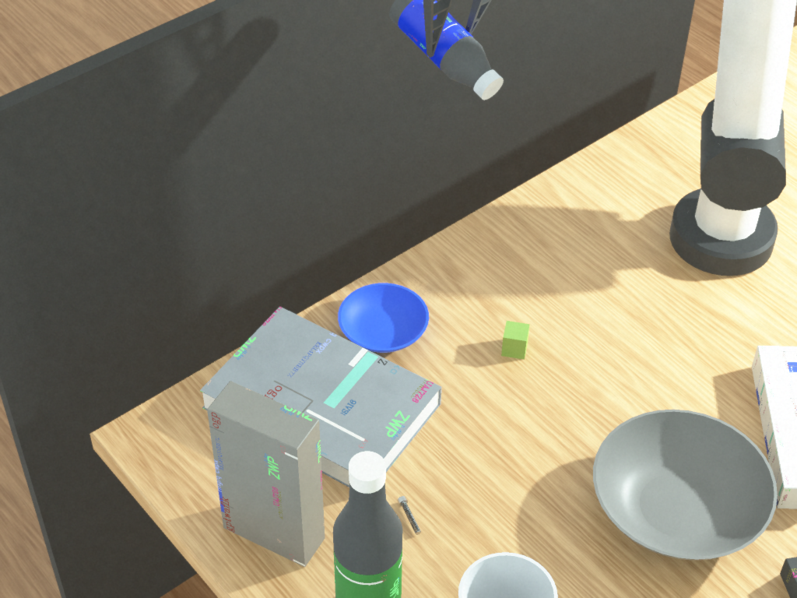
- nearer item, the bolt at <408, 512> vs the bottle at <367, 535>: The bottle.
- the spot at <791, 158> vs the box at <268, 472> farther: The spot at <791, 158>.
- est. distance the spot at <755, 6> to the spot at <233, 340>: 0.83 metres.
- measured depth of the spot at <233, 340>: 1.92 metres.
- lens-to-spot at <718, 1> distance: 3.21 metres.
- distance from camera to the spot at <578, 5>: 1.98 metres.
